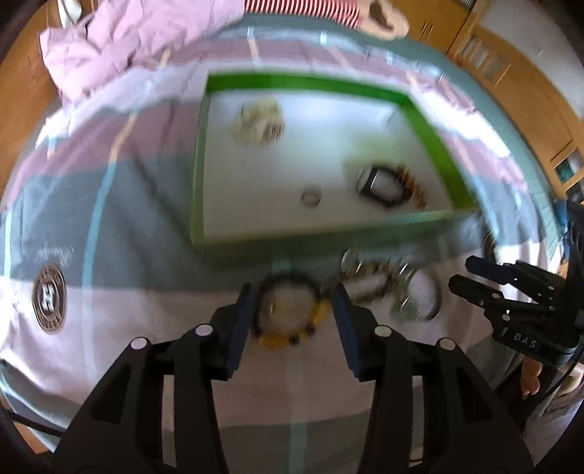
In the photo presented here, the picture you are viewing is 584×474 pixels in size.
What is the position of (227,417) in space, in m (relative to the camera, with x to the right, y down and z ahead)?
(-0.055, 0.159, 0.138)

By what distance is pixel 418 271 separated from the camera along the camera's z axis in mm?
226

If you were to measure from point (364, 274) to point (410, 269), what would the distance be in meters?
0.060

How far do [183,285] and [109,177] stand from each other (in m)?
0.173

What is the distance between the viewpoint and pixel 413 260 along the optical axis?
0.229 m

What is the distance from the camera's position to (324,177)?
0.249m

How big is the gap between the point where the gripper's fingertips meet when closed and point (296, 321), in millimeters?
70

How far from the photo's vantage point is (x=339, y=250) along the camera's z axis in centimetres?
20.4

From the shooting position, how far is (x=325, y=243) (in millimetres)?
172

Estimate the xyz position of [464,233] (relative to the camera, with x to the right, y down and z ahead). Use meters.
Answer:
(0.256, 0.002, 0.262)

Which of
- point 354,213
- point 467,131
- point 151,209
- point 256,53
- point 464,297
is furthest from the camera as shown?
point 467,131

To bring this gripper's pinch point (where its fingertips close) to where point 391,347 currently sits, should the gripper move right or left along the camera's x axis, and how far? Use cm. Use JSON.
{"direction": "right", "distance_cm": 3.5}

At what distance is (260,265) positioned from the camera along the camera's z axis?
0.199m

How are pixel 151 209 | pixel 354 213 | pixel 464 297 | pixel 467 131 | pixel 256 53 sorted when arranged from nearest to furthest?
pixel 464 297
pixel 151 209
pixel 354 213
pixel 256 53
pixel 467 131

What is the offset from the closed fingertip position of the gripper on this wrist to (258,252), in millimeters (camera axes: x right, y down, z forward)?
(-24, -20, 34)

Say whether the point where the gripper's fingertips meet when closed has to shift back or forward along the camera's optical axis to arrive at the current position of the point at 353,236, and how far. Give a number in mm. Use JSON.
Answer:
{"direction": "forward", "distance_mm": 39}

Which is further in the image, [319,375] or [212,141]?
[212,141]

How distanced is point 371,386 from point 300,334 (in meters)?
0.092

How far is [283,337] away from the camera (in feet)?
0.576

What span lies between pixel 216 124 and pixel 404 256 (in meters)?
0.276

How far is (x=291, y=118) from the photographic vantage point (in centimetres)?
27.8

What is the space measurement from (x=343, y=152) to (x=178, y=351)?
275mm

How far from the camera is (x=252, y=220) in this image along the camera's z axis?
0.703 feet

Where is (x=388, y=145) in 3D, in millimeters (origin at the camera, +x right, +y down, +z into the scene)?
(143, -130, 296)

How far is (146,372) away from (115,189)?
233mm

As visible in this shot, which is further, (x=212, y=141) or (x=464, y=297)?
(x=212, y=141)

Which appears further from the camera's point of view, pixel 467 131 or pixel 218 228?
pixel 467 131
